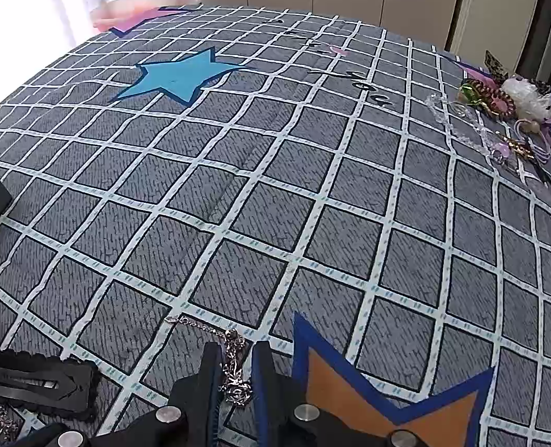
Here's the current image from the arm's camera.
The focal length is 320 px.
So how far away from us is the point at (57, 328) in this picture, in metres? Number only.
0.120

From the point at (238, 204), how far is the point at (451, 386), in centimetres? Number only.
14.1

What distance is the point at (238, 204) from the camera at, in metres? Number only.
0.171

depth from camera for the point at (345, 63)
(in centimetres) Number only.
30.0

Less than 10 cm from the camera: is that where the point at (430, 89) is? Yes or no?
No.

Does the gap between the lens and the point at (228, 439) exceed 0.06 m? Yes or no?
Yes.

